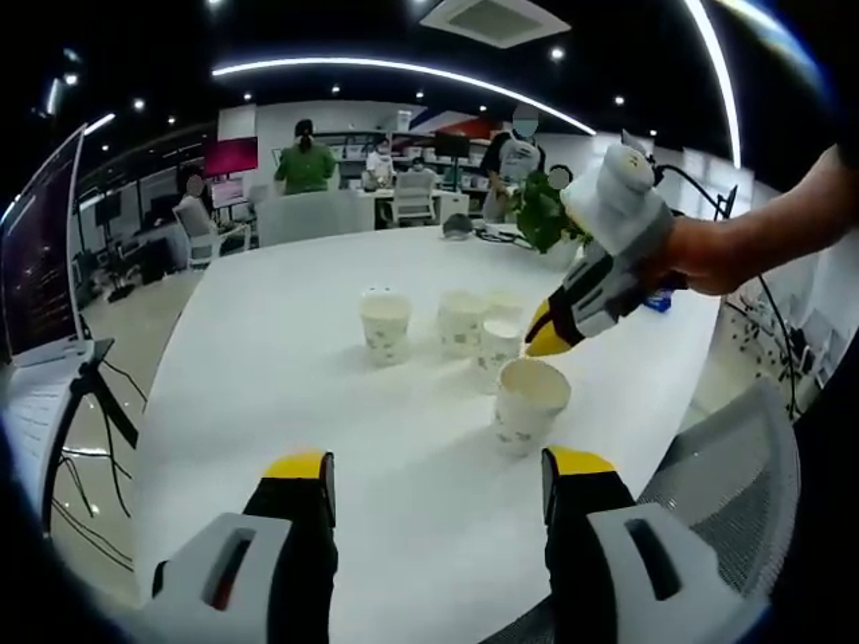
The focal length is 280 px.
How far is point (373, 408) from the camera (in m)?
0.338
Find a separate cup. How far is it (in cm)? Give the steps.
Position in the image: (461, 309)
Edges: (453, 354), (466, 291)
Span in pixels = √((466 - 453)² + (354 - 291)²) = 64 px
Real span ≈ 10.0 cm
Depth = focal length × real span / span in pixels = 280 × 10.0 / 64 = 43.8 cm
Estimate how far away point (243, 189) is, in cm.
191.9
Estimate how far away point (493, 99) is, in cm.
388.6
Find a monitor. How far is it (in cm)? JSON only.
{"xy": [234, 154], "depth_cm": 167.3}
